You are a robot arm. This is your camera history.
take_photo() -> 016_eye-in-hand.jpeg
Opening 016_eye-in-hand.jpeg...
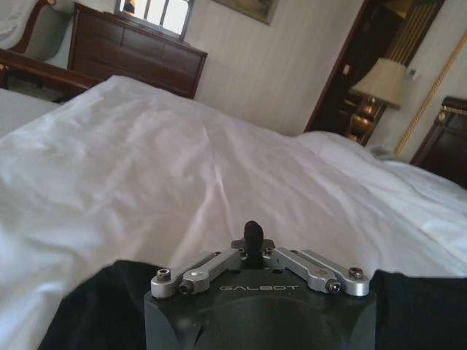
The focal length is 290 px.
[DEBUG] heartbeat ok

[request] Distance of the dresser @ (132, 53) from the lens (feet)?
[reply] 8.6 ft
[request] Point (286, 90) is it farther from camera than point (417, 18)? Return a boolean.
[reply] true
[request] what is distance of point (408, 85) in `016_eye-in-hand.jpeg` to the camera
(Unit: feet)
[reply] 7.9 ft
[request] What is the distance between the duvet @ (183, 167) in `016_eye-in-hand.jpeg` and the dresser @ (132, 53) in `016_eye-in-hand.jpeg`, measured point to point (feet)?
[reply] 8.0 ft
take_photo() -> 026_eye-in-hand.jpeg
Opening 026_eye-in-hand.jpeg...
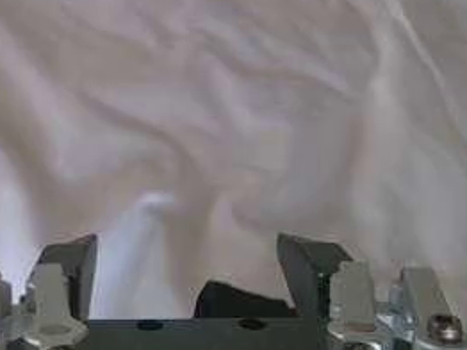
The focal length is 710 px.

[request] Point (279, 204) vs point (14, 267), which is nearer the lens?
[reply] point (14, 267)
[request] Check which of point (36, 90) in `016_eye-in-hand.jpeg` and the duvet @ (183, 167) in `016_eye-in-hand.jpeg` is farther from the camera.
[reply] point (36, 90) in `016_eye-in-hand.jpeg`
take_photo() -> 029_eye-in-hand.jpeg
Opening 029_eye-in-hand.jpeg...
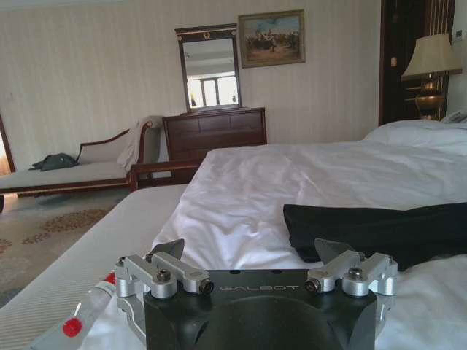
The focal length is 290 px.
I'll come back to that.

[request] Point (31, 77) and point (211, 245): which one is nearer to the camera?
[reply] point (211, 245)
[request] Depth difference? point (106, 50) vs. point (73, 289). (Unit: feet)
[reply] 9.1 ft
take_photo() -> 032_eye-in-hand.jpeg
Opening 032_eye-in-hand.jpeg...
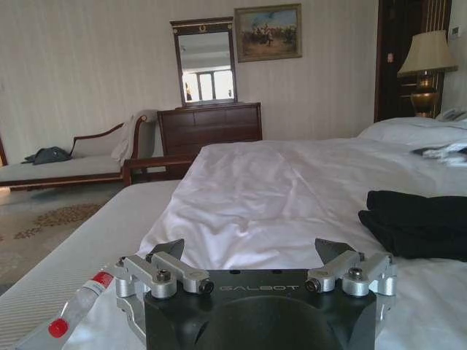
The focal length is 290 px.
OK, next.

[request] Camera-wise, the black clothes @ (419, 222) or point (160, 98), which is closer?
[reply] the black clothes @ (419, 222)
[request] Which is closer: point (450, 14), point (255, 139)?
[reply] point (450, 14)
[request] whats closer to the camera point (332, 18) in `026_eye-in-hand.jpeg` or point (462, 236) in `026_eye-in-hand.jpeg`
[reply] point (462, 236) in `026_eye-in-hand.jpeg`
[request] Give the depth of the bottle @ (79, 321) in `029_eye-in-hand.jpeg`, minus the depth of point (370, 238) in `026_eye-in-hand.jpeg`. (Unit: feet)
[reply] 0.6 ft
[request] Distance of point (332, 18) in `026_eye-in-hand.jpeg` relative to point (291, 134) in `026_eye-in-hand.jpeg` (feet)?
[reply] 0.7 ft
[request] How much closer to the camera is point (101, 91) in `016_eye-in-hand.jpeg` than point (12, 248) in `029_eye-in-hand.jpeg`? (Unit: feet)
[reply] 4.0 ft
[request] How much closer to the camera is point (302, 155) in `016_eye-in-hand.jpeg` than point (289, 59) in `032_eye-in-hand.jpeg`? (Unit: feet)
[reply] 8.0 ft
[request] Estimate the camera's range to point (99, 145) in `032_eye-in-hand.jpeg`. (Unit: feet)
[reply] 11.7 ft
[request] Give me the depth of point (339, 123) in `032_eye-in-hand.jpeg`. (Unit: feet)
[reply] 12.5 ft
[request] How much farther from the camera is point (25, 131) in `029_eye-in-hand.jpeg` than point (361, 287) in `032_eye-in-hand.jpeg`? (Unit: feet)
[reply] 11.6 ft
